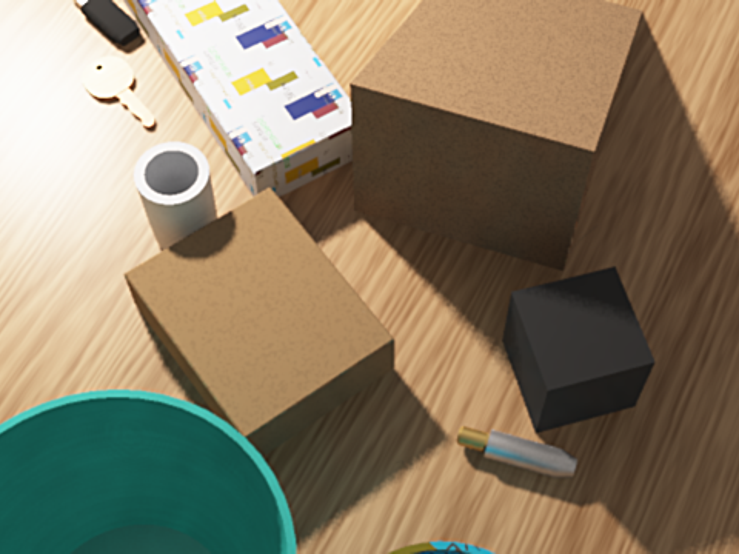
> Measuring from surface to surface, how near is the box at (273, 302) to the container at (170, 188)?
0.5 cm
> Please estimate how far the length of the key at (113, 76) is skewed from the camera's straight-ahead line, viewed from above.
38°
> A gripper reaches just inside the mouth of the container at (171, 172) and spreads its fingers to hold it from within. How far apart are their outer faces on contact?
2.5 cm
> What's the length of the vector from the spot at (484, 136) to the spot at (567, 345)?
9.7 cm
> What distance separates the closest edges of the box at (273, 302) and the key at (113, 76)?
8.4 cm
